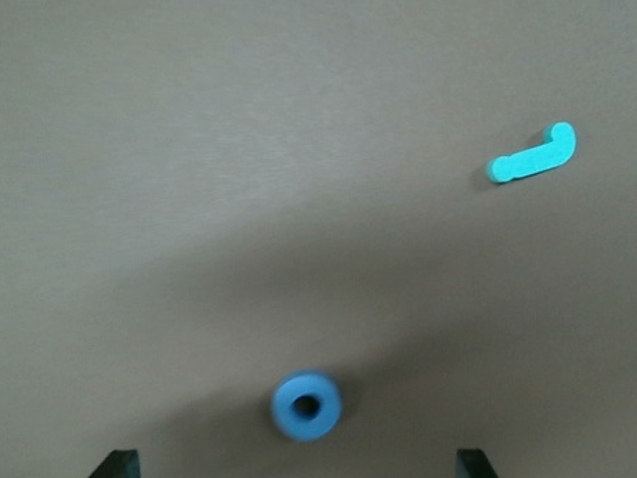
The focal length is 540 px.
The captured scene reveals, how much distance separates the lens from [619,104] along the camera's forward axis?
19.9 centimetres

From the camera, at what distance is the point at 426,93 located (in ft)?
0.648

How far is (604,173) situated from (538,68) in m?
0.047

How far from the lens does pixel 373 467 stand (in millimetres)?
207

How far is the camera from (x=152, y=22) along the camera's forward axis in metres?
0.194

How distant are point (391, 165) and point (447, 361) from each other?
78mm

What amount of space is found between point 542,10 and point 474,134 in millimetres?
51

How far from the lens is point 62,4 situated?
0.632ft

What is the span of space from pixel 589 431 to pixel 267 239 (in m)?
0.149

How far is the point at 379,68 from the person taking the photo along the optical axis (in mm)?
197

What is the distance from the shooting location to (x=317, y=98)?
0.646 ft

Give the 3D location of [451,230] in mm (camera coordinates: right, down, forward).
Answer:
(50, -3, 201)

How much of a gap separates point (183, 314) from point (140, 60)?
0.306ft

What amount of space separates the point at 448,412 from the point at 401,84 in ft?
0.415

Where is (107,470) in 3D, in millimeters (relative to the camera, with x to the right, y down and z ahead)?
(-54, 59, 134)

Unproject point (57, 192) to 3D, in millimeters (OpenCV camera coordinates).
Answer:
(-95, -17, 197)

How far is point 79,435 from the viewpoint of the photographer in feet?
0.668

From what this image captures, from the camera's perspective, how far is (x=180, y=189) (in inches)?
7.80
